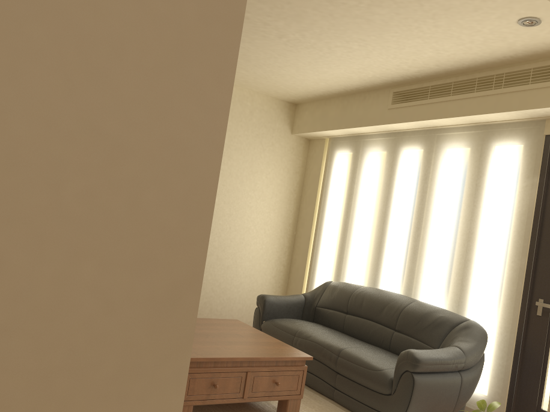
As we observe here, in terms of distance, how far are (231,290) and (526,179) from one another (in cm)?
368

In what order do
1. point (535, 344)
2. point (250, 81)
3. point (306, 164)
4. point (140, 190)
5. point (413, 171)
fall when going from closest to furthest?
point (140, 190)
point (535, 344)
point (413, 171)
point (250, 81)
point (306, 164)

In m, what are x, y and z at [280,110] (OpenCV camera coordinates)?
(0.07, -1.23, 6.88)

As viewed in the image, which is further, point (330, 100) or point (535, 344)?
point (330, 100)

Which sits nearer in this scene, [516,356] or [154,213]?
[154,213]

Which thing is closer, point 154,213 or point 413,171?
point 154,213

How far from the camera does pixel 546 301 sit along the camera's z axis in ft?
13.6

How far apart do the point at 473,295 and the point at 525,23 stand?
229 centimetres

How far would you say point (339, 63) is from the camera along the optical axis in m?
5.04

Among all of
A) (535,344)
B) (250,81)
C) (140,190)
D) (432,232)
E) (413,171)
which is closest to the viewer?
(140,190)

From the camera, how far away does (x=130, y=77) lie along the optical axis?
0.54 meters

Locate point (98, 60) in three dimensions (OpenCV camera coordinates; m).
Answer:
(-0.17, -0.14, 0.52)

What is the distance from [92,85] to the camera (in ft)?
1.71

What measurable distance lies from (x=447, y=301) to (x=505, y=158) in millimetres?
1380

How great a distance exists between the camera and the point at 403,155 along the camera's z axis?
563 cm

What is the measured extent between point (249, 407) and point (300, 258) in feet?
10.1

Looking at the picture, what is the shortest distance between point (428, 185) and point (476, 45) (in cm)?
156

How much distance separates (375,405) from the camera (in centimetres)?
405

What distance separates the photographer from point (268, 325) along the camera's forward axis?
5.43 meters

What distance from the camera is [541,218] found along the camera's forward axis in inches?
168

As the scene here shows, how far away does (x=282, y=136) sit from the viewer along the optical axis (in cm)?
693

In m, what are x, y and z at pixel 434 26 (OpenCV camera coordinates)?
(1.15, -1.30, 3.86)

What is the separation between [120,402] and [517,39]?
4.09 m
